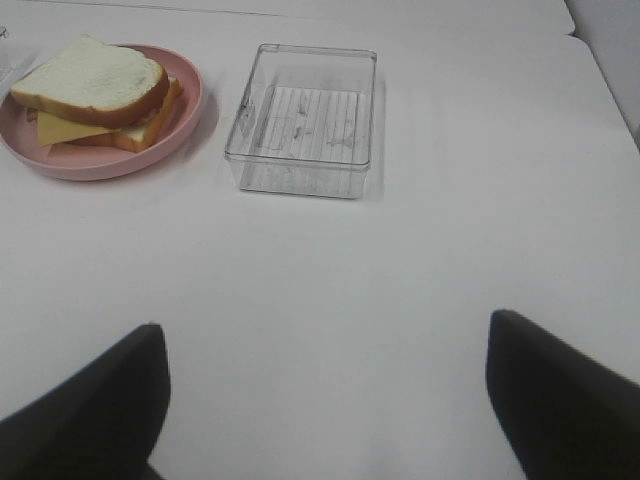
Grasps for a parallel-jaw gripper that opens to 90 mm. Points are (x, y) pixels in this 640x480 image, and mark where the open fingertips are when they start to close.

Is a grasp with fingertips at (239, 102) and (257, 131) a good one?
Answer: No

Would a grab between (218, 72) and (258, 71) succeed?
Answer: No

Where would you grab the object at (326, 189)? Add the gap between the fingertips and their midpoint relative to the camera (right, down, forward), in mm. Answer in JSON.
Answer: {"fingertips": [[224, 111], [272, 120]], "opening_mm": 53, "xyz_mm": [-76, -111, 528]}

